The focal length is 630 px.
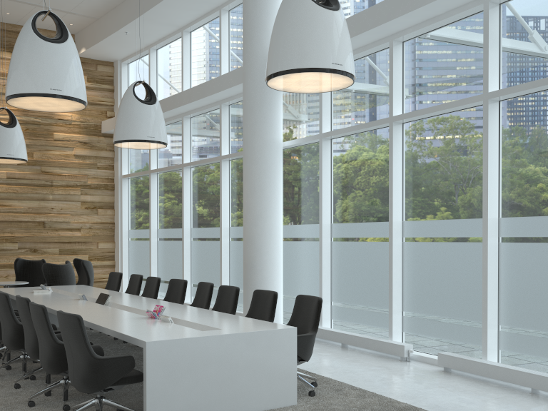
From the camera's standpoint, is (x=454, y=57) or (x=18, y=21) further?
(x=18, y=21)

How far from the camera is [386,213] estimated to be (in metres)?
8.87

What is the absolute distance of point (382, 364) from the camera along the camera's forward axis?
7.75 metres

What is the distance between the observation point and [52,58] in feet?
22.7

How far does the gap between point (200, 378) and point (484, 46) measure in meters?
4.86

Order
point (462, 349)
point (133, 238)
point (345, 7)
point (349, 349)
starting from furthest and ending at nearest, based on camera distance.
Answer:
point (133, 238), point (345, 7), point (349, 349), point (462, 349)

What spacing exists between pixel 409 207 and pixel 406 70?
1.84m

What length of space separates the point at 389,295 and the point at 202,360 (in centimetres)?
389

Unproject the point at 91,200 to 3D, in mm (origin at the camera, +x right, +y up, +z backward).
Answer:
(-4657, 114, -16138)

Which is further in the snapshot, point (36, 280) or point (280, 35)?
point (36, 280)

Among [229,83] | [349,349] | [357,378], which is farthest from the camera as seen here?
[229,83]

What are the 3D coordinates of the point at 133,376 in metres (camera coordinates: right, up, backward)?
(-1.17, -1.42, -5.15)

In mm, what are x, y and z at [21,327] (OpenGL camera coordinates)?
(-2804, -1355, -6896)

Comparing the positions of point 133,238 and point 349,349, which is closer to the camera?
point 349,349

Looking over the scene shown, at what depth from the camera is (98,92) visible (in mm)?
16396

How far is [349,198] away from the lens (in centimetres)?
957

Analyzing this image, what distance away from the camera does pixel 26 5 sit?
557 inches

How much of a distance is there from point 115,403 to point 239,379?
42.3 inches

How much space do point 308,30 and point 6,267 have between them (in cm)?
1164

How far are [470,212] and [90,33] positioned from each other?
439 inches

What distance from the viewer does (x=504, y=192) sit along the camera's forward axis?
718cm

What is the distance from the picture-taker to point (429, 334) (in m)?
8.08

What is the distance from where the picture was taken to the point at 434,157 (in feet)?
26.7
